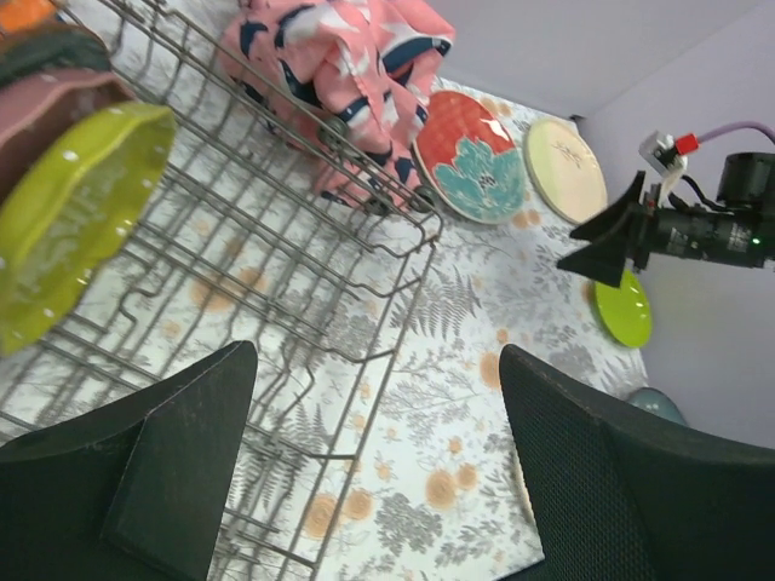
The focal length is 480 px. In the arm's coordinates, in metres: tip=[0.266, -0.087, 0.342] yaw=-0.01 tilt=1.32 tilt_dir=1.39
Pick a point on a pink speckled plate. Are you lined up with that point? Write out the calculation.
Pink speckled plate: at (44, 103)
Spot straight below the gripper: (161, 437)
Offset right in the image ≈ -0.119 m
Offset up in the image ≈ 0.144 m
Image right, in the arm's axes = (cos(yaw), sin(yaw)) = (cos(-0.01), sin(-0.01)) = (1.000, -0.010)
Image up, in the arm's axes = (-sin(yaw), cos(yaw)) = (0.010, 1.000)
Move = offset right × image right + offset up × image up = -0.119 × (1.000, -0.010) + 0.144 × (0.010, 1.000) = (-0.118, 0.145) m
Target = tip + move = (0.266, -0.087) + (-0.118, 0.145) = (0.148, 0.058) m
Distance to move = √((-0.118)² + 0.145²) = 0.187 m
Lined up (within 0.02 m)? 0.187 ≥ 0.02, so no
